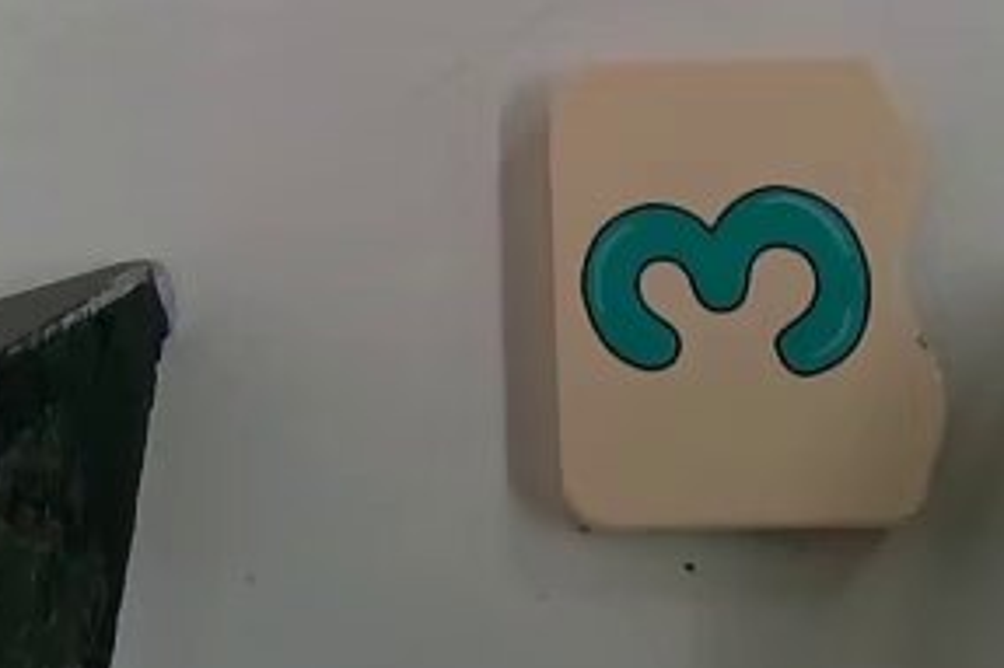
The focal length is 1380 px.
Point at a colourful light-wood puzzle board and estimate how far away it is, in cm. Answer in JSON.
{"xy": [743, 372], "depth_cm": 10.0}
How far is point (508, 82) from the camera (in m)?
0.108
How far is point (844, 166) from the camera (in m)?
0.106
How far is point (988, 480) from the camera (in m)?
0.098
